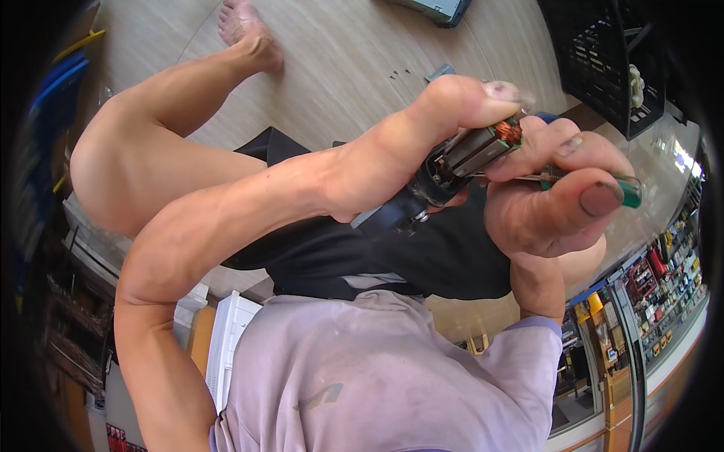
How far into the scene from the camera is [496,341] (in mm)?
263

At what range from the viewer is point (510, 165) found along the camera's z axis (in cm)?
9.5

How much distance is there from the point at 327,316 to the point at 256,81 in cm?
52.0

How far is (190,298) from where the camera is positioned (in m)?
0.982

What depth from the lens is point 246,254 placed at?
0.916ft

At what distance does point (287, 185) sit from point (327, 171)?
0.026 meters

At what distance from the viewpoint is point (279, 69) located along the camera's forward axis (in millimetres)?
391

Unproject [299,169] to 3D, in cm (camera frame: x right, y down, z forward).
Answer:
(-3.7, -3.6, 12.7)

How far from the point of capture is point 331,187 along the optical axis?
0.120 meters

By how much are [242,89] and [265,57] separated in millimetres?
139

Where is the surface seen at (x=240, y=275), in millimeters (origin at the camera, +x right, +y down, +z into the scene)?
(-648, 232, 1084)

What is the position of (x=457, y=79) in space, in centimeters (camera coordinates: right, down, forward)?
(3.6, -5.8, 6.9)

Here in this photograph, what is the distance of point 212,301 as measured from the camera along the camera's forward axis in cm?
112.5

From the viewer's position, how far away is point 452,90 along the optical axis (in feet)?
0.228

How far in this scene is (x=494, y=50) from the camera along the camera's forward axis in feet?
1.174
